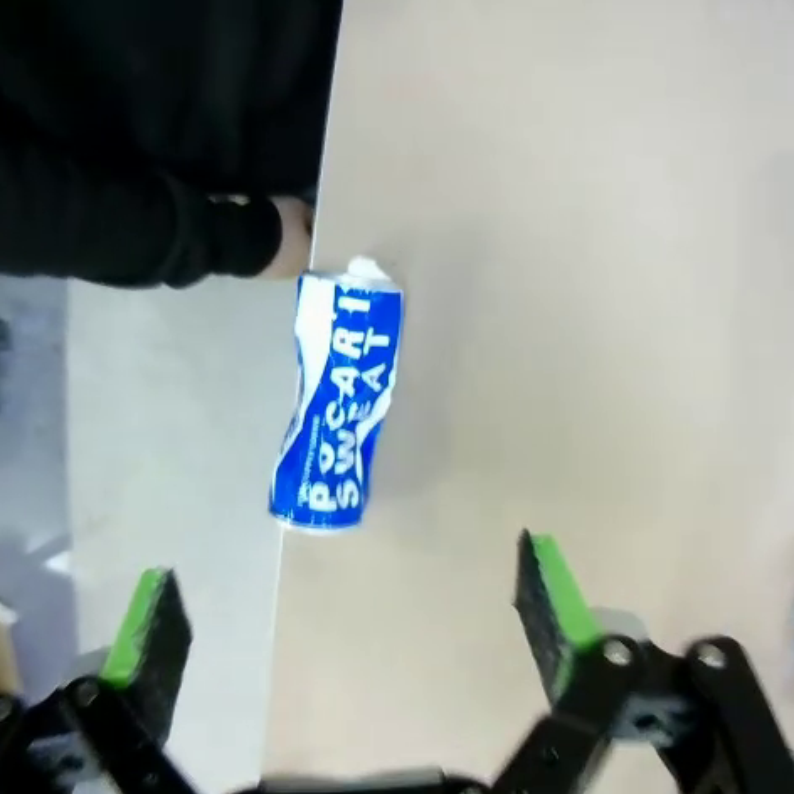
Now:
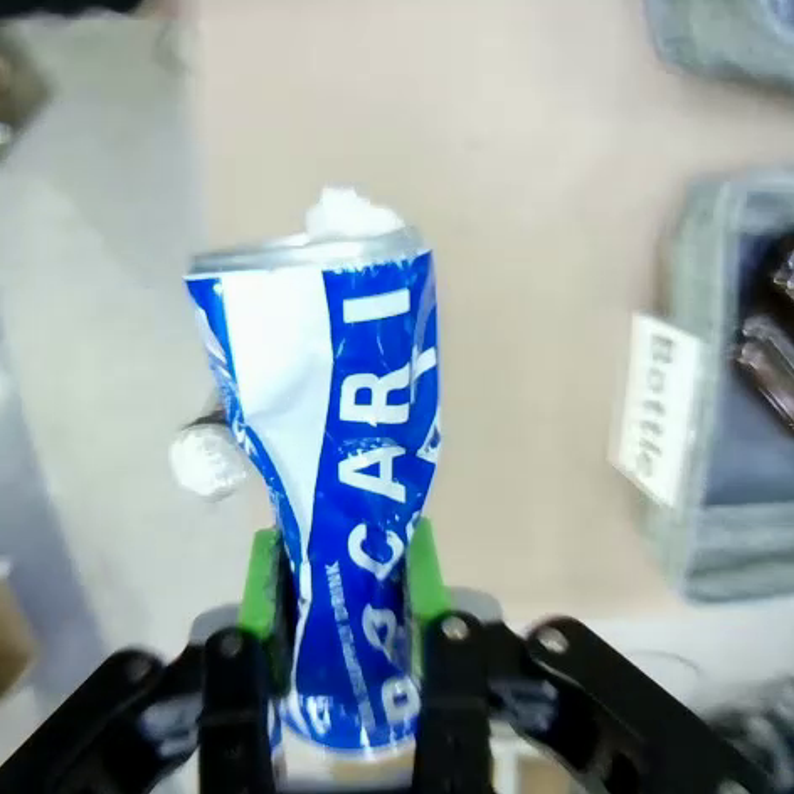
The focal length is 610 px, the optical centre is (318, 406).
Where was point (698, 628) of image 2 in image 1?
out of view
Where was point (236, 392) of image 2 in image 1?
moved
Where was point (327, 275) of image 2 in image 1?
moved
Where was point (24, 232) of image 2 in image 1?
[111, 328]
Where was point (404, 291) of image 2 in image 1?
moved
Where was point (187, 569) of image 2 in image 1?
[185, 689]
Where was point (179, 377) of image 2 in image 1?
[227, 525]
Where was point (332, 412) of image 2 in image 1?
moved
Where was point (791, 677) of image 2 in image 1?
out of view
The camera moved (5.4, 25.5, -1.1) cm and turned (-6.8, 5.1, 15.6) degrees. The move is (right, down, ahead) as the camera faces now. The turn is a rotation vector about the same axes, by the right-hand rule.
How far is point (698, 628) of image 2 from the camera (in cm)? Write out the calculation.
Match in image 1: out of view, so can't triangulate
Depth by eye ≈ 43.4 cm
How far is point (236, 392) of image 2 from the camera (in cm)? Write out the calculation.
Match in image 1: it moved, so can't triangulate
Depth by eye ≈ 11.2 cm
